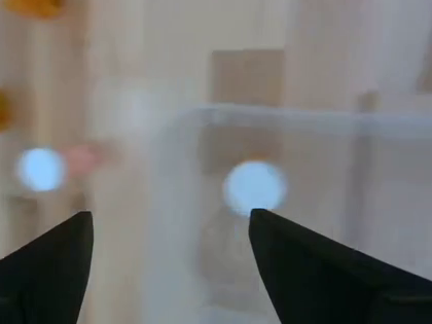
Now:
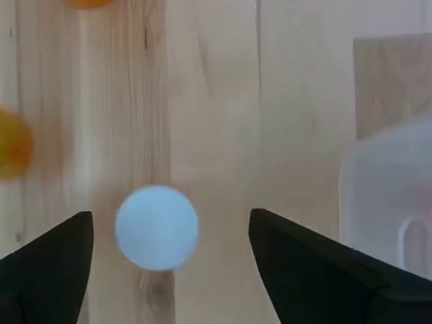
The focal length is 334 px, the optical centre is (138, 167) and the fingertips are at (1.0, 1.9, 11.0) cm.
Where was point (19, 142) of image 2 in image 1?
[1, 109]
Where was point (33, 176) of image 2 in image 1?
[14, 130]
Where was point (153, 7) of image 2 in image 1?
[84, 26]
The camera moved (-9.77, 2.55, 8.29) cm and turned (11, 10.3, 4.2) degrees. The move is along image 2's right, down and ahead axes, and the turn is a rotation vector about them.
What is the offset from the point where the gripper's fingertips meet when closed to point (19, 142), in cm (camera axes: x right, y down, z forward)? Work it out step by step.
Same point in image 1: (1, 109)
Lens distortion: small
Corrected for the turn = (1, 109) rotated by (-11, -10.3, -4.2) degrees = (-75, 185)
Disparity in x = -75 − 19 = -94 px
Pixels from centre = -75 − 138 = -213 px
Depth = (focal length × move right − pixels from centre × move ahead) ÷ disparity = (334 × (-9.77) − (-213) × 8.29) ÷ (-94) = (-3263.18 − (-1765.77)) ÷ (-94) = -1497.41 ÷ (-94) = 15.9 cm
Right of the camera = (x − centre x) × depth ÷ focal length = (19 − 138) × 15.9 ÷ 334 = -5.7 cm
Down from the camera = (y − centre y) × depth ÷ focal length = (142 − 167) × 15.9 ÷ 334 = -1.2 cm
From the fingertips = (right, down, depth) − fingertips = (-5.7, -1.2, 15.9) − (1.0, 1.9, 11.0) = (-6.7, -3.1, 4.9) cm
Is that point where the fingertips would close? no
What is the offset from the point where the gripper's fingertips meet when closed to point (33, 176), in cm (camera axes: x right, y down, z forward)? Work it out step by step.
Same point in image 1: (14, 130)
Lens distortion: small
Corrected for the turn = (14, 130) rotated by (-11, -10.3, -4.2) degrees = (-60, 206)
Disparity in x = -60 − 33 = -93 px
Pixels from centre = -60 − 138 = -198 px
Depth = (focal length × move right − pixels from centre × move ahead) ÷ disparity = (334 × (-9.77) − (-198) × 8.29) ÷ (-93) = (-3263.18 − (-1641.42)) ÷ (-93) = -1621.76 ÷ (-93) = 17.4 cm
Right of the camera = (x − centre x) × depth ÷ focal length = (33 − 138) × 17.4 ÷ 334 = -5.5 cm
Down from the camera = (y − centre y) × depth ÷ focal length = (176 − 167) × 17.4 ÷ 334 = 0.5 cm
From the fingertips = (right, down, depth) − fingertips = (-5.5, 0.5, 17.4) − (1.0, 1.9, 11.0) = (-6.5, -1.4, 6.4) cm
Is that point where the fingertips would close? no
